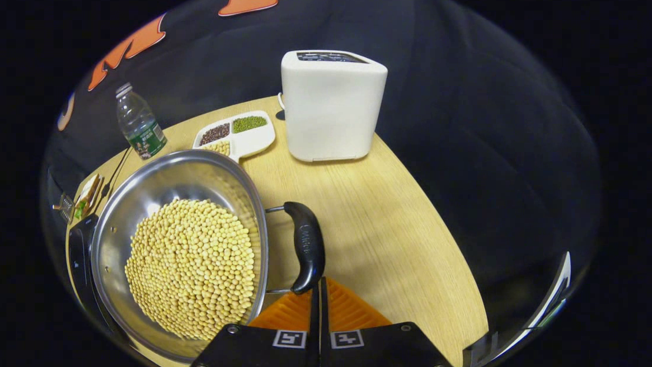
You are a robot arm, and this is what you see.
| less depth (the spot at 352,189 vs the toaster) | the toaster |
| table (x, y) | 399,230 |
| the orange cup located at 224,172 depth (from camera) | not found |
